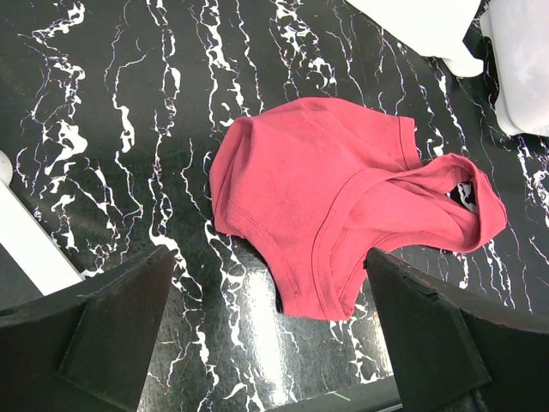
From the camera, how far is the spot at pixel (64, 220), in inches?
Maybe 12.4 inches.
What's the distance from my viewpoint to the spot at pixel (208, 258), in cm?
About 34.2 centimeters.
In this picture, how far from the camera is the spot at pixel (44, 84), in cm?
I'd estimate 33.9 centimeters.
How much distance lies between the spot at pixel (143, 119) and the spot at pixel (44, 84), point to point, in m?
Approximately 0.102 meters.
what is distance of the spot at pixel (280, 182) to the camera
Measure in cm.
I'd estimate 32.0 centimeters.
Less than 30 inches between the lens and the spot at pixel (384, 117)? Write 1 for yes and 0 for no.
1
